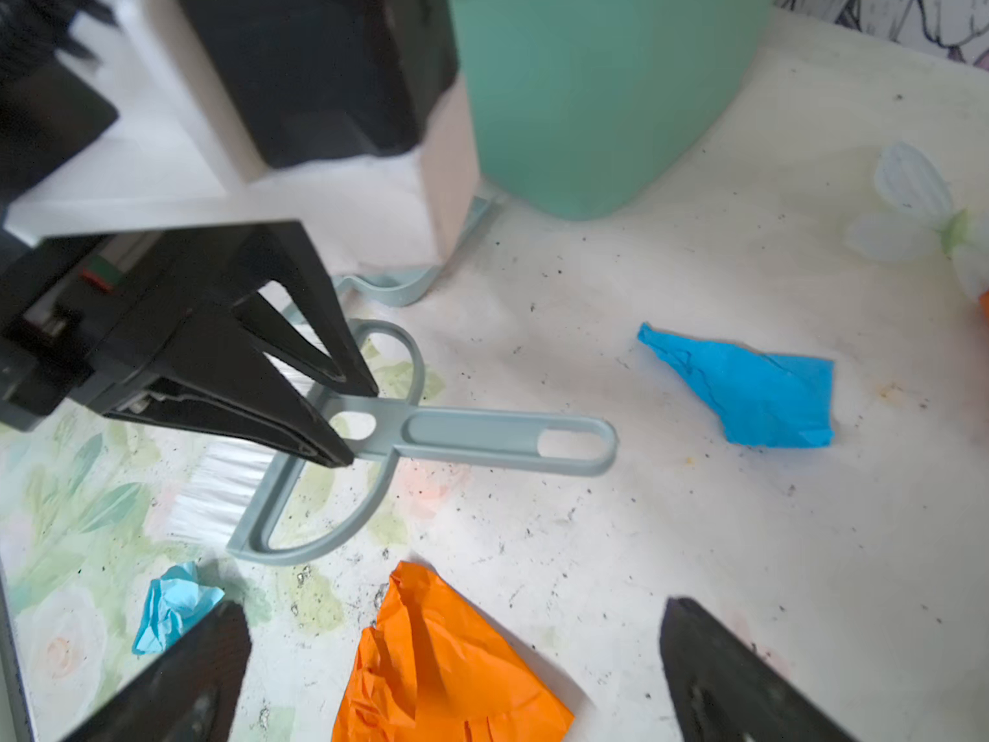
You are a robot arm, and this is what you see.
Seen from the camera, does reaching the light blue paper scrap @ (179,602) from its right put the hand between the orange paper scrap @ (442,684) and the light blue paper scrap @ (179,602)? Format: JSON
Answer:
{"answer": "yes"}
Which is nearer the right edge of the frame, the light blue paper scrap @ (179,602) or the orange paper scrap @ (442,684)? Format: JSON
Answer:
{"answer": "the orange paper scrap"}
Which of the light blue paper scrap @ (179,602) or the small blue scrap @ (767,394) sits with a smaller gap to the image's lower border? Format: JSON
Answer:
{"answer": "the light blue paper scrap"}
